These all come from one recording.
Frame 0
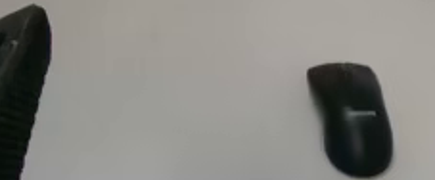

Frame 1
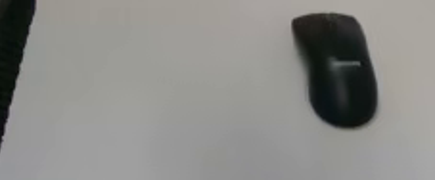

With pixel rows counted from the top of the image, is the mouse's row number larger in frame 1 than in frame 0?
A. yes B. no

B.

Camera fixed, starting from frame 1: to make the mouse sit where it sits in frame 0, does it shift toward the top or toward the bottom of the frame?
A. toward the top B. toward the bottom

B.

